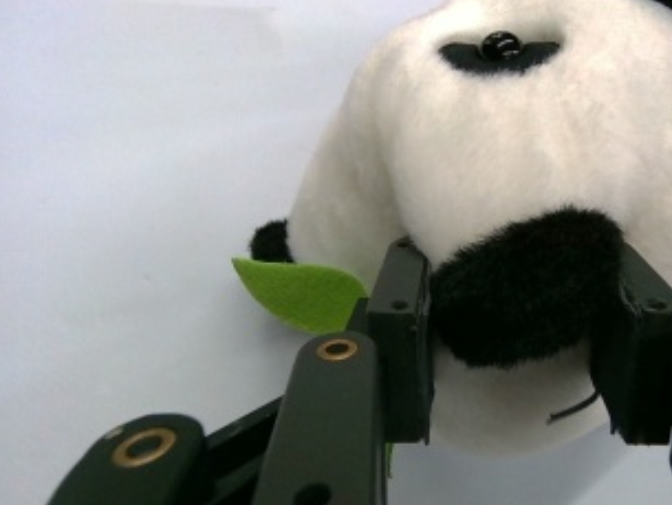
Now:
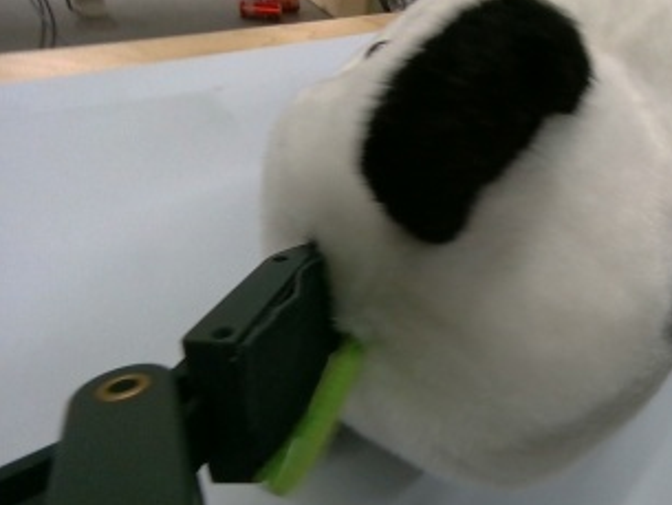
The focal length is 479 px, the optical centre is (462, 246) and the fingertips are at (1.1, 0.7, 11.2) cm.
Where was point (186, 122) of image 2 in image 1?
[235, 36]
